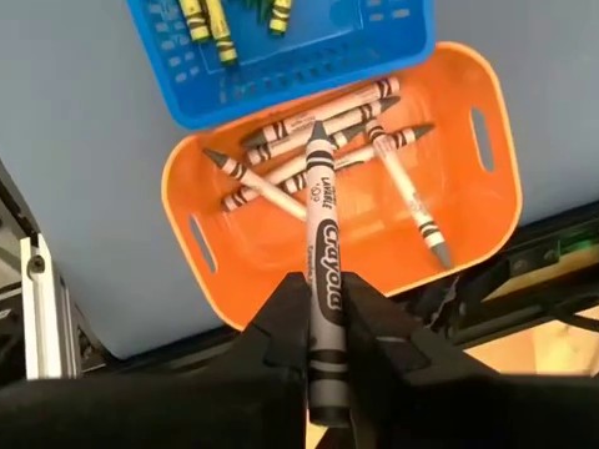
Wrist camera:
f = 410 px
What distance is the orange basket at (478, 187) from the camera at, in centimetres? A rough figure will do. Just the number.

21

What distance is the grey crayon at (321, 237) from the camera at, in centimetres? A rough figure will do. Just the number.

10

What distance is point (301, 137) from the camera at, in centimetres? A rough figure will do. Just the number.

22

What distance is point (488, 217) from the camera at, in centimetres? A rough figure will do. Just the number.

20

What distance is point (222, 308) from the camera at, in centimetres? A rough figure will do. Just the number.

19

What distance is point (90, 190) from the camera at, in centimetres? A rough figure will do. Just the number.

23

